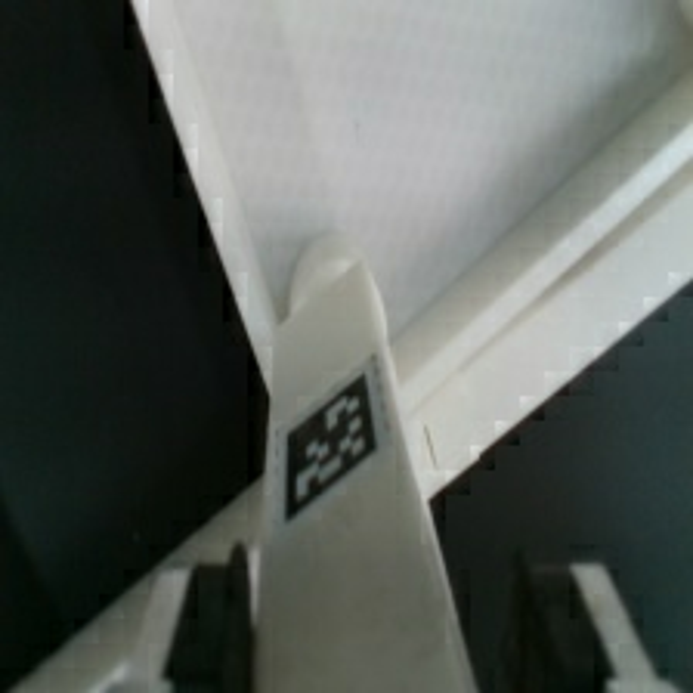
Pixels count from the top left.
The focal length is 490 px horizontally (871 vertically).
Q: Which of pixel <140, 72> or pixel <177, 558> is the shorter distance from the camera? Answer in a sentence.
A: When pixel <140, 72> and pixel <177, 558> are compared by distance to the camera, the closer is pixel <140, 72>.
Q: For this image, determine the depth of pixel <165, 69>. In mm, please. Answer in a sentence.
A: Pixel <165, 69> appears at a camera distance of 143 mm.
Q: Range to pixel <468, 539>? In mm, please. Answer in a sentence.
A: Pixel <468, 539> sits 219 mm from the camera.
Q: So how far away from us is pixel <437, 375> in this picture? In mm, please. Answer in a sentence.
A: Looking through the camera, pixel <437, 375> is about 174 mm away.
